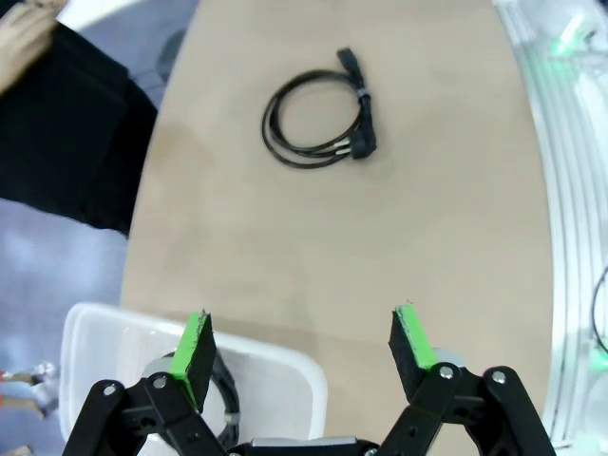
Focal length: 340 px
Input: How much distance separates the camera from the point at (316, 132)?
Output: 46.1 cm
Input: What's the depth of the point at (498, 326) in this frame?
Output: 34.7 cm
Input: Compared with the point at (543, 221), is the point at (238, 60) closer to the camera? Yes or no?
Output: no
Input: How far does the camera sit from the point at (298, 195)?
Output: 44.4 cm
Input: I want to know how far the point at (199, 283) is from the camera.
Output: 44.7 cm
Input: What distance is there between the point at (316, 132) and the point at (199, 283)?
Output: 26.1 cm
